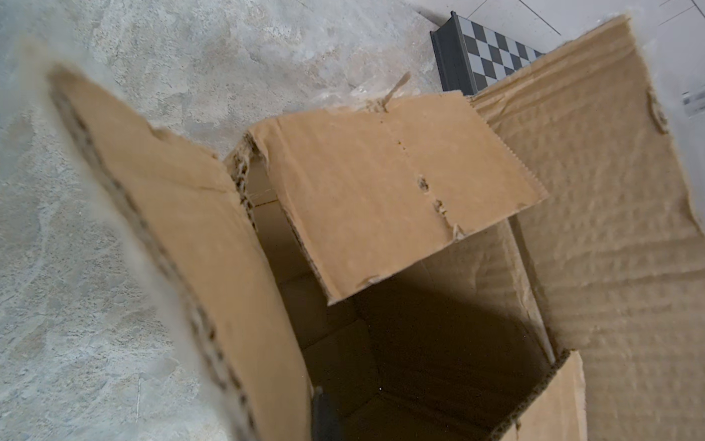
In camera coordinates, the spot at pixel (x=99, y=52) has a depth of 9.0 inches.
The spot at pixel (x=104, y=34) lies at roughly 9.2 inches from the camera.
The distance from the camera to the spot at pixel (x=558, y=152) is 6.4 inches.
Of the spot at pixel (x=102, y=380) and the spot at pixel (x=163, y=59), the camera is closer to the spot at pixel (x=102, y=380).
